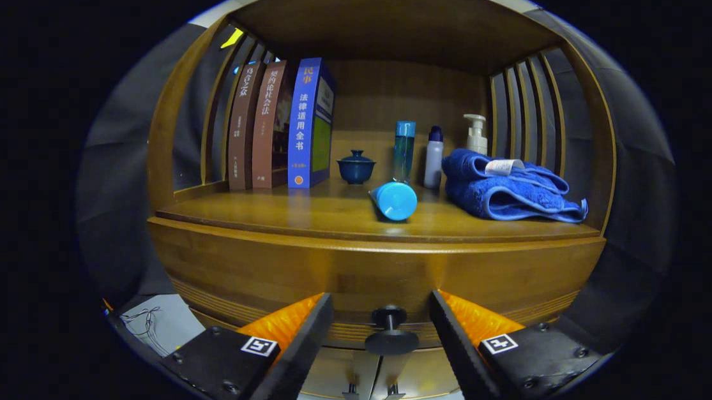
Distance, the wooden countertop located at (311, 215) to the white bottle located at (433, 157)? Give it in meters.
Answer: 0.292 m
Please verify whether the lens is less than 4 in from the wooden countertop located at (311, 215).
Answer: nope
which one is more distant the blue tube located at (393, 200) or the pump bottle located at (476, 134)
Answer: the pump bottle
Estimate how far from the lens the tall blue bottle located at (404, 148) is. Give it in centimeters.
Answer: 37.2 cm
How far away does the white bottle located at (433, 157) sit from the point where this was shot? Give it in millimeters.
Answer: 377 mm
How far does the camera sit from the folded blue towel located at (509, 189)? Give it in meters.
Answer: 0.166 m
